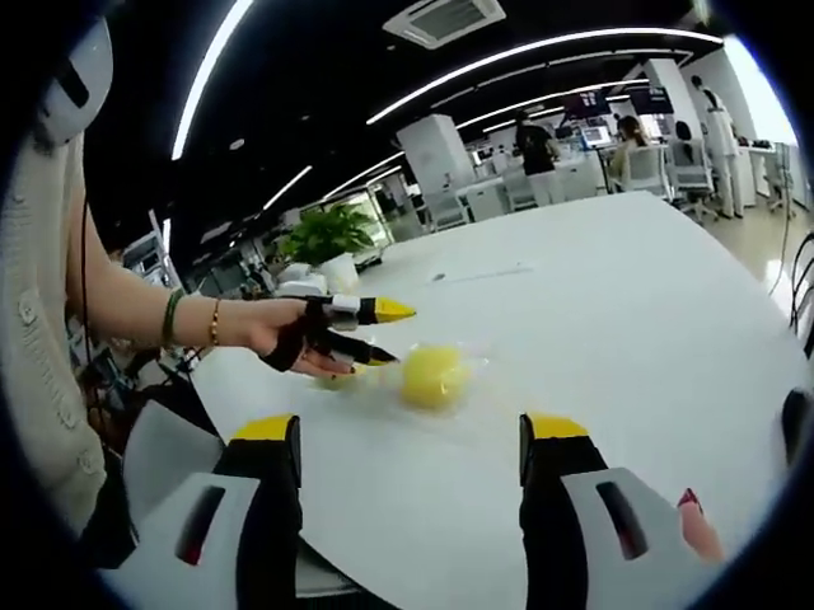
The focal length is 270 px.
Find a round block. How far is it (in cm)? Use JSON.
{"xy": [431, 379], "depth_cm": 28.7}
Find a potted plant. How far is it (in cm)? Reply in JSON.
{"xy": [324, 243], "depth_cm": 88.7}
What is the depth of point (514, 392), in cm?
26.3
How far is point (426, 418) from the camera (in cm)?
28.3
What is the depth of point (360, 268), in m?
1.15
